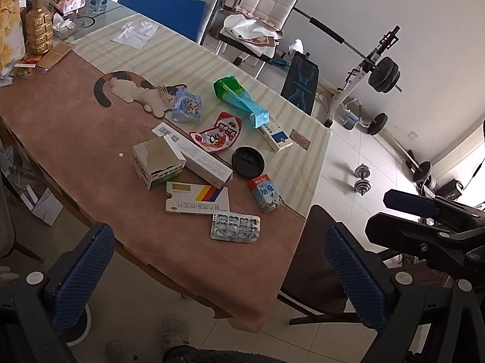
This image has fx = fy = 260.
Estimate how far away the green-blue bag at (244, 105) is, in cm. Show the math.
Real span ≈ 19.4 cm
Opposite edges: (218, 79), (263, 125)
Span in the image = √((263 - 218)² + (125 - 79)²) = 64 px
Depth = focal length × real span / span in the image = 260 × 19.4 / 64 = 78.8 cm
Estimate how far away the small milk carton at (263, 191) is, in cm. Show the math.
Real span ≈ 8.9 cm
Opposite edges: (256, 178), (274, 209)
Span in the image = √((274 - 256)² + (209 - 178)²) = 36 px
Depth = focal length × real span / span in the image = 260 × 8.9 / 36 = 64.3 cm
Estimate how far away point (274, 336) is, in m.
1.03
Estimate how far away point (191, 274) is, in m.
0.48
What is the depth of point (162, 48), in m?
0.86
